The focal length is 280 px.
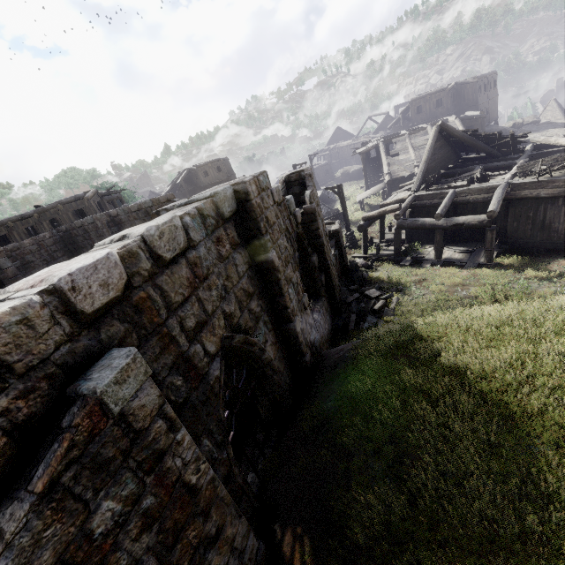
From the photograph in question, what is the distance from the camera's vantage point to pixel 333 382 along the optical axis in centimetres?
596

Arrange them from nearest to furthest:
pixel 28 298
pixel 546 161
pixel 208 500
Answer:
pixel 28 298 → pixel 208 500 → pixel 546 161

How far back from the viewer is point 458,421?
136 inches

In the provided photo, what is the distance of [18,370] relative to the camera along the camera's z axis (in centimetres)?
187

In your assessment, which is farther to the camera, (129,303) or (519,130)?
(519,130)

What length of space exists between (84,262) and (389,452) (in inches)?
164

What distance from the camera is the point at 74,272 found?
2.20 metres

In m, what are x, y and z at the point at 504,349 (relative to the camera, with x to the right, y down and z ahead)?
(3.25, 0.98, 4.14)

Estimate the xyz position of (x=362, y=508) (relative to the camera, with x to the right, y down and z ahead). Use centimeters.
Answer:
(94, 267, 333)

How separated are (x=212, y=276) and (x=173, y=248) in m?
0.88

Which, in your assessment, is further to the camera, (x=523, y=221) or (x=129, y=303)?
(x=523, y=221)

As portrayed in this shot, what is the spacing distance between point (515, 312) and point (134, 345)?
5810mm

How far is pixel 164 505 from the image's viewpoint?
2.39 metres

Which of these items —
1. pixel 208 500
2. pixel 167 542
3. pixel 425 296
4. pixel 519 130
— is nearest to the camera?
pixel 167 542

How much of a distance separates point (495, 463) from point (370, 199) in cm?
3232

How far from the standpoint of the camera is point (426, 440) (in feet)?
12.0

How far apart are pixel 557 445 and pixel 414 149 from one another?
1202 inches

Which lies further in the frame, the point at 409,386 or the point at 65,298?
the point at 409,386

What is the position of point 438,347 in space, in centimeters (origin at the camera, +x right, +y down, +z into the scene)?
(270, 113, 490)

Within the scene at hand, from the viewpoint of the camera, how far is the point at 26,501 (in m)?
1.59

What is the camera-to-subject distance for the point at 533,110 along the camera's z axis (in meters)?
63.6

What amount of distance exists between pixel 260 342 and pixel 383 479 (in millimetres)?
2726

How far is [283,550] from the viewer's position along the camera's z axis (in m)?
3.78
